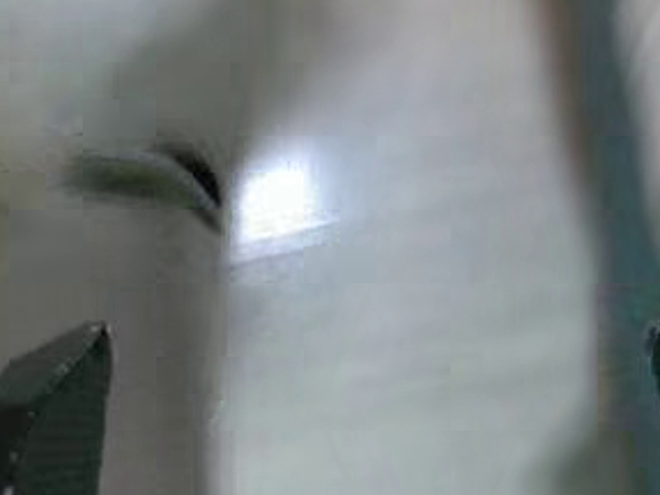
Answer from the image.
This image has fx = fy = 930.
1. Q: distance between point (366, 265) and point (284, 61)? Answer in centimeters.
14.0
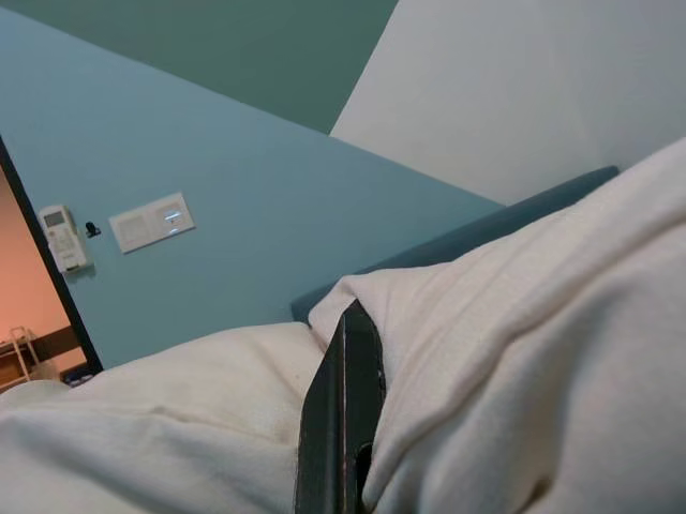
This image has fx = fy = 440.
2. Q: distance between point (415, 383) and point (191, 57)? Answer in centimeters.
100.7
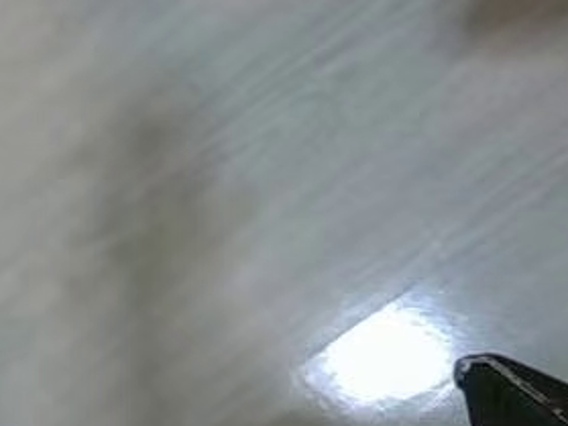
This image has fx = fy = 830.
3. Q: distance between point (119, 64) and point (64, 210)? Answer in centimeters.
13.4
